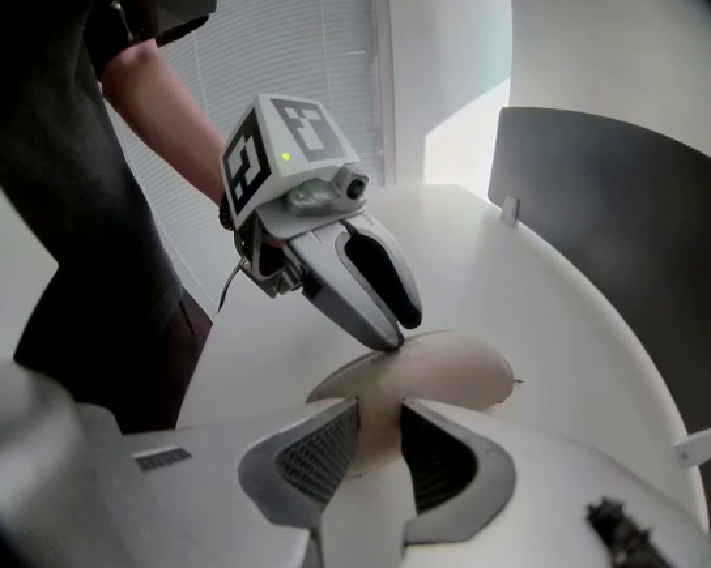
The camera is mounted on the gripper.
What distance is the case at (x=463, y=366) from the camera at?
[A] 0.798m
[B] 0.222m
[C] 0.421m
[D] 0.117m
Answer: [D] 0.117m
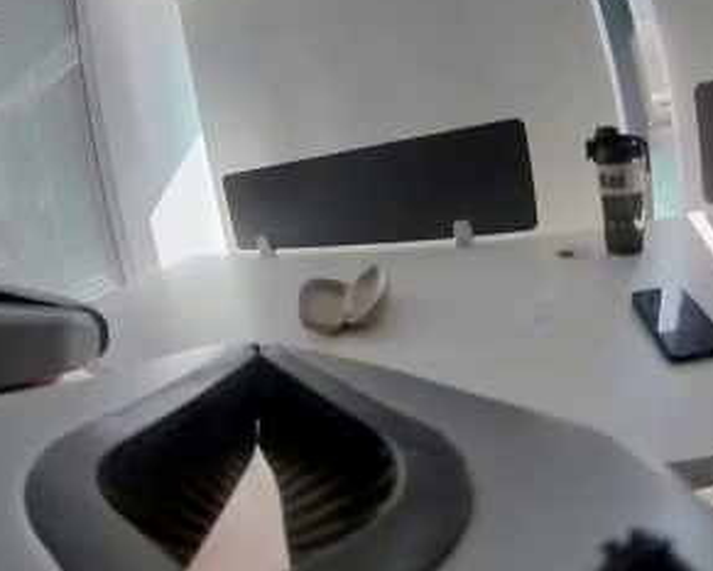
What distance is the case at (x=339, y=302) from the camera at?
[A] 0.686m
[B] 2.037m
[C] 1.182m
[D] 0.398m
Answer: [A] 0.686m
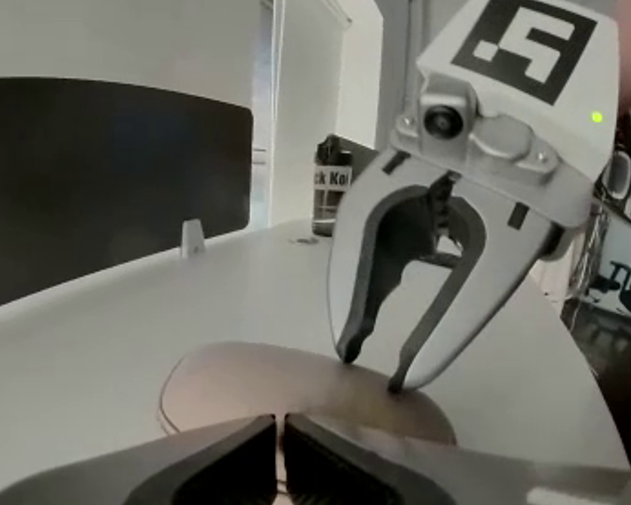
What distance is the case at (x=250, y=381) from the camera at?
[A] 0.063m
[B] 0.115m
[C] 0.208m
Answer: [B] 0.115m
